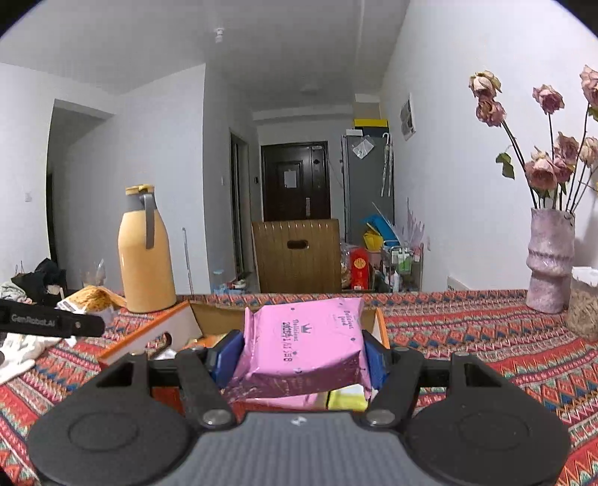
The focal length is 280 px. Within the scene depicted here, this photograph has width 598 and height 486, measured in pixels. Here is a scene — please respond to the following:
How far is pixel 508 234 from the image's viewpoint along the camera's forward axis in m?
0.808

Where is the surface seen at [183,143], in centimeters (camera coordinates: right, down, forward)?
(-124.6, -134.7, 257.2)

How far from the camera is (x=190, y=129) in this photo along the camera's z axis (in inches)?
99.71

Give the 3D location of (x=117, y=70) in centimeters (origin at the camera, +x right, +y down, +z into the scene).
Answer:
(-203.9, -222.4, 197.6)

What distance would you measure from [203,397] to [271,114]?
16.093 ft

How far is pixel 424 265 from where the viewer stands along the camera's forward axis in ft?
6.265

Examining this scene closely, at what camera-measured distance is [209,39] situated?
6.273 feet

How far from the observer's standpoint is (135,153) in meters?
2.635

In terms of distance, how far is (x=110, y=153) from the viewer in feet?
8.734

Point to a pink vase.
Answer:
(549, 258)

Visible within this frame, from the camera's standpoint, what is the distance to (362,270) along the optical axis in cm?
191.1

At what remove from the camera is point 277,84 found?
10.515 ft

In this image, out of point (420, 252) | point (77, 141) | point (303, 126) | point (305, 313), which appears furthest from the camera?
point (303, 126)

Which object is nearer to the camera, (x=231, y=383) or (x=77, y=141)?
(x=231, y=383)

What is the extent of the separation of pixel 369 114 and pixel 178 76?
251.3 cm

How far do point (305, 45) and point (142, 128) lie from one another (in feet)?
6.708

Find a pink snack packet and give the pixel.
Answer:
(304, 344)

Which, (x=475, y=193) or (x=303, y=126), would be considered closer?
(x=475, y=193)

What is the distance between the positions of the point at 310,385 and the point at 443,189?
1.666 metres
